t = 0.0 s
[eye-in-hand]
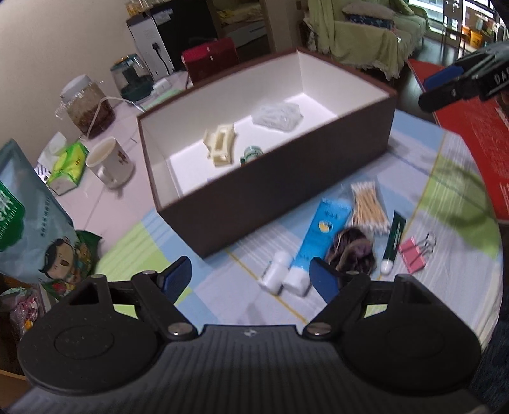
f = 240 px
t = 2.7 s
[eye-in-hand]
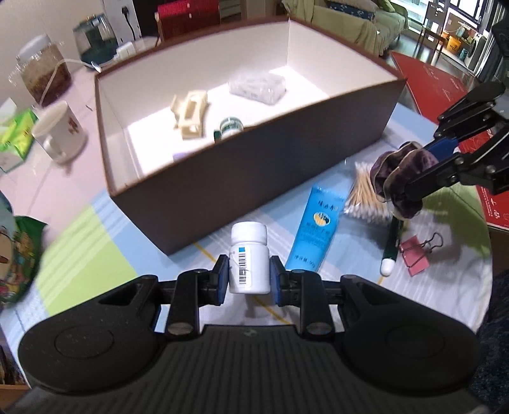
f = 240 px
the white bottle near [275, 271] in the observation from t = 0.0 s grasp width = 2.4 centimeters
